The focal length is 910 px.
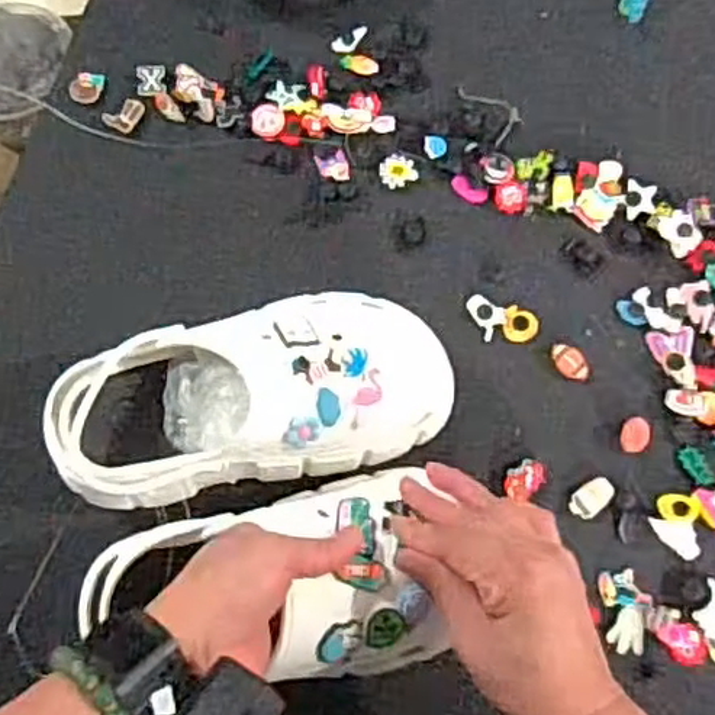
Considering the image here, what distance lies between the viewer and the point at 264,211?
65.9 centimetres

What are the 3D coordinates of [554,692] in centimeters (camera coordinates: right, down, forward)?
(8.9, 15.2, 44.5)

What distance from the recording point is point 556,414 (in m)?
0.63

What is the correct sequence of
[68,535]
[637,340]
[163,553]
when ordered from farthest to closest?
[637,340] → [68,535] → [163,553]

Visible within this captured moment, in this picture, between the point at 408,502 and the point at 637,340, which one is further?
the point at 637,340

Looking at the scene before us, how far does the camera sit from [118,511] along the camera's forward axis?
56.9cm

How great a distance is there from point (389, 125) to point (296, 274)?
0.14 metres

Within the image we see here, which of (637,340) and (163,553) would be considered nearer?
(163,553)

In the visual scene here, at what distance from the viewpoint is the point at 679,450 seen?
628 mm

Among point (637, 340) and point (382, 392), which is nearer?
point (382, 392)

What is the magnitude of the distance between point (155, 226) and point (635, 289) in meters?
0.35

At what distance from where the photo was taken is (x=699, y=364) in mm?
639

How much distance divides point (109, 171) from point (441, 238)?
0.822ft

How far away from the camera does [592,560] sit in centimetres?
61.3

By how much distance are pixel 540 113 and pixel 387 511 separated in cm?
34.0

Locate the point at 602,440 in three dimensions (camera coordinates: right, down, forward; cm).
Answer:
(16.0, 5.2, 62.6)

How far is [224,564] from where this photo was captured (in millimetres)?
460

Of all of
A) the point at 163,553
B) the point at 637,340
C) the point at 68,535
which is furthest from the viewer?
the point at 637,340

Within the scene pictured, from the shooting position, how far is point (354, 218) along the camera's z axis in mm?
658

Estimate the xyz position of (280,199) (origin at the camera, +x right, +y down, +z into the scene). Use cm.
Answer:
(-5.8, -11.8, 66.1)

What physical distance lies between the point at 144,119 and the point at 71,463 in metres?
0.28

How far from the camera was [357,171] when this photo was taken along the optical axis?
669 millimetres

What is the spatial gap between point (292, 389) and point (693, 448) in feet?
0.92
